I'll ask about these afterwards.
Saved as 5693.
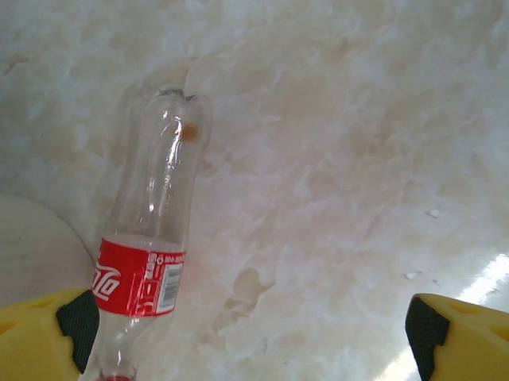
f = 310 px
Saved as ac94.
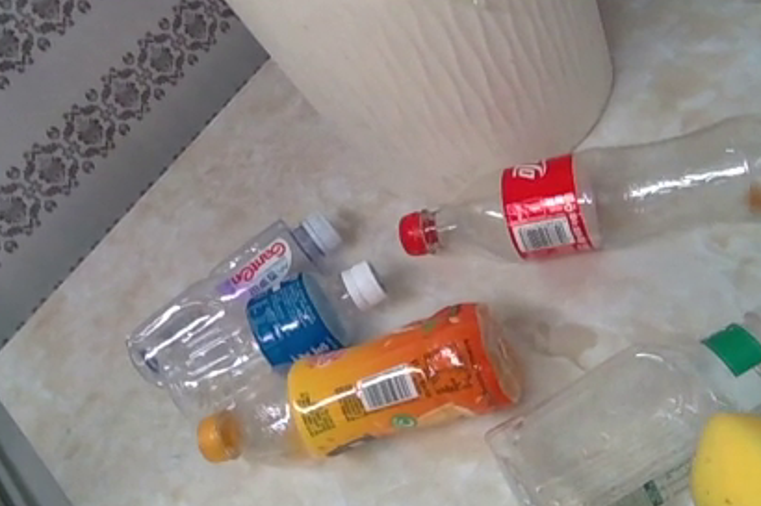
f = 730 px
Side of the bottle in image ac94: right.
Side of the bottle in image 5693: left.
